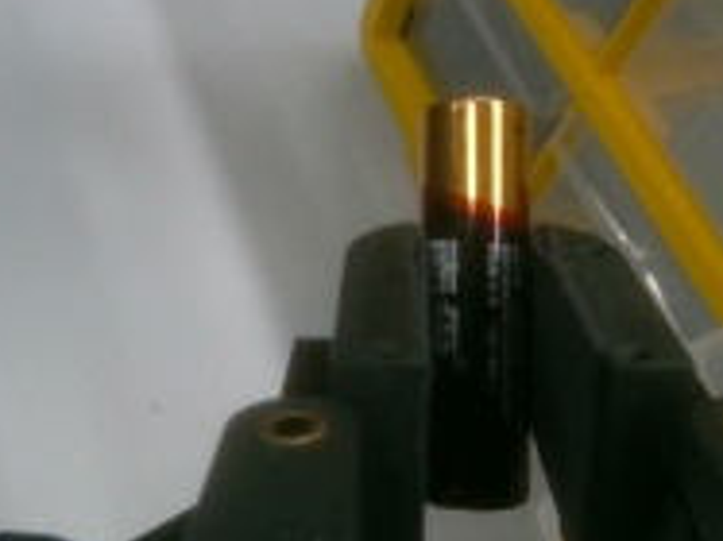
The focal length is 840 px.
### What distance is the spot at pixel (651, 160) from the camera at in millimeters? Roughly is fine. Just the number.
264

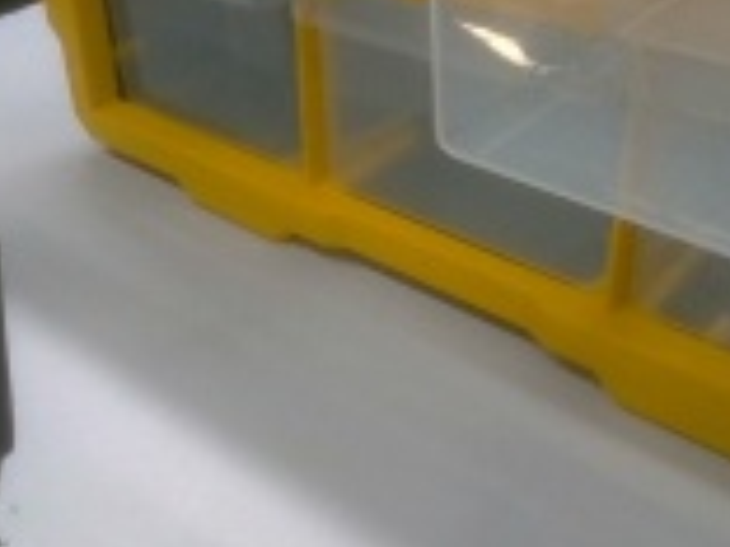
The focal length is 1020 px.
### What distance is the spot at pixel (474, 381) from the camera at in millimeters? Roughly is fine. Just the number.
318

